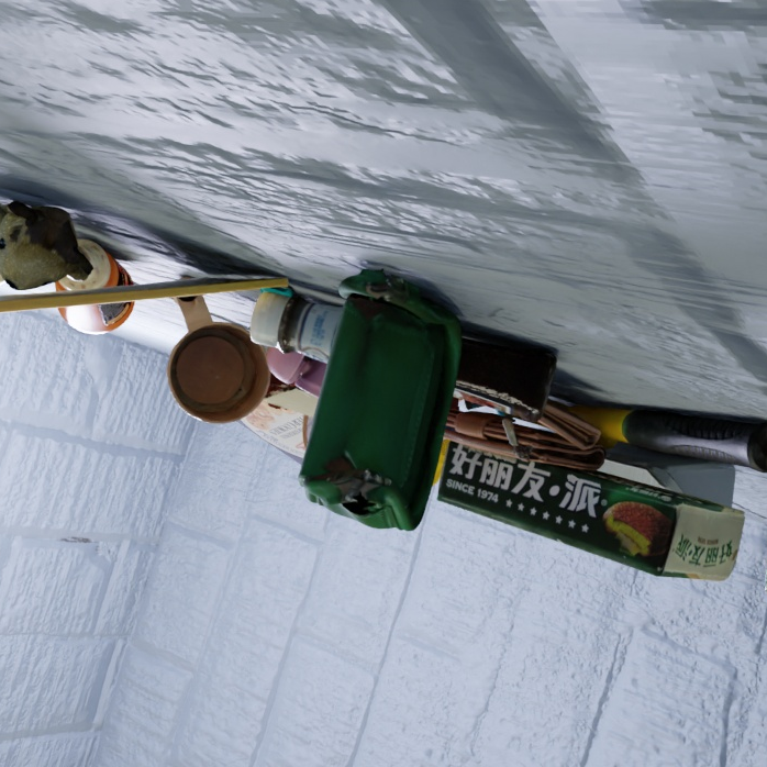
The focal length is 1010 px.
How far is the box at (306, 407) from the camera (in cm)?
89.6
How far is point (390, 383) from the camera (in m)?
0.51
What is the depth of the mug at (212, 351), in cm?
86.8
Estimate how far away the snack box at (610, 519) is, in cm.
86.5
